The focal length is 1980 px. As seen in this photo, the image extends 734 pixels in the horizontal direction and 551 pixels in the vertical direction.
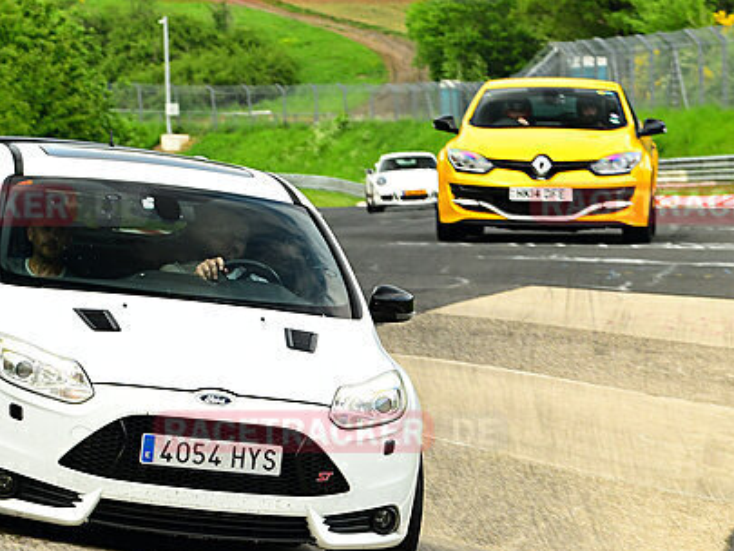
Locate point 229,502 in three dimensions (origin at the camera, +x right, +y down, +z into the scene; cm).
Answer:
(-49, 82, 712)

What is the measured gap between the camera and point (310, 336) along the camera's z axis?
7681 mm

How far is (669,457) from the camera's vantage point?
11.6m

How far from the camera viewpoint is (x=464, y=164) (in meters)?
21.2

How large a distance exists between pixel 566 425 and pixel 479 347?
2317 mm

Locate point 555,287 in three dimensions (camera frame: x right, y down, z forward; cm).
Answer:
(166, 10, 1746)

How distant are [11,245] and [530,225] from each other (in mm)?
13558

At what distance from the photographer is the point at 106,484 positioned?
7.04 metres

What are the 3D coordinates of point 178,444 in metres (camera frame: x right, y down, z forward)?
(-0.67, 0.60, 7.07)

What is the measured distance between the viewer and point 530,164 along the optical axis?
68.9ft

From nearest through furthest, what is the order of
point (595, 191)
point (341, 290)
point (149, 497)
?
point (149, 497) < point (341, 290) < point (595, 191)

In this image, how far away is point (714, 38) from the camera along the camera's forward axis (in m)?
52.5

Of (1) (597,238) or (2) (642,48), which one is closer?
(1) (597,238)

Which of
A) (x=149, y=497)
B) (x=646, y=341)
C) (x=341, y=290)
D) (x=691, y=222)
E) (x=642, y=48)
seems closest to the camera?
(x=149, y=497)

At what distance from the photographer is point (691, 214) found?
1155 inches

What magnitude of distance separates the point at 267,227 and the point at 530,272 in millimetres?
10191

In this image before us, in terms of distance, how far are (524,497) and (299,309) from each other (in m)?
2.96

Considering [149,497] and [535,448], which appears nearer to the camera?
[149,497]

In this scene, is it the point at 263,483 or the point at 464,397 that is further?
the point at 464,397

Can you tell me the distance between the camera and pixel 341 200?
6616 centimetres

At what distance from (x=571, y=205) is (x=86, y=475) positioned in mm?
14387

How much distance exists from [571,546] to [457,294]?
7324 mm

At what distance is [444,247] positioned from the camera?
21.6m
